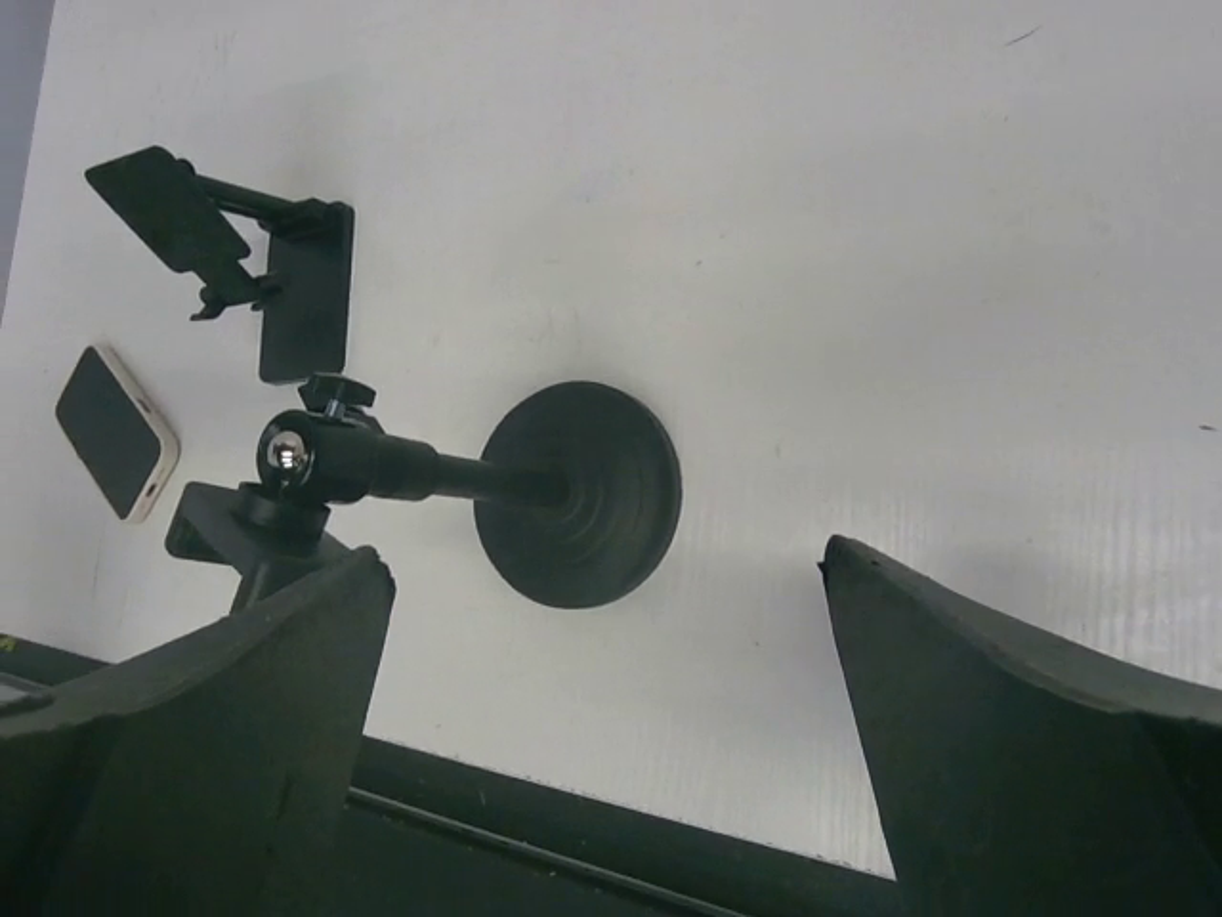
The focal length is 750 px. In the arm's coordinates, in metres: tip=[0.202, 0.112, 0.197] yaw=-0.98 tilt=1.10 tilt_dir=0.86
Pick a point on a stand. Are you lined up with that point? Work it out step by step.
Stand: pixel (573, 493)
Spot straight below the gripper: (817, 567)
Gap right in the image ≈ -0.109 m
Gap up in the image ≈ 0.036 m
Image right, in the arm's axes = (cos(yaw), sin(yaw)) = (cos(-0.98), sin(-0.98)) = (0.557, -0.830)
Image up, in the arm's axes = (-sin(yaw), cos(yaw)) = (0.830, 0.557)
Move = gap right × image right + gap up × image up = -0.109 × (0.557, -0.830) + 0.036 × (0.830, 0.557) = (-0.031, 0.111) m
Target = tip + move = (0.202, 0.112) + (-0.031, 0.111) = (0.171, 0.223) m
Distance to move = √((-0.031)² + 0.111²) = 0.115 m
Lined up (within 0.02 m)? 0.115 ≥ 0.02, so no
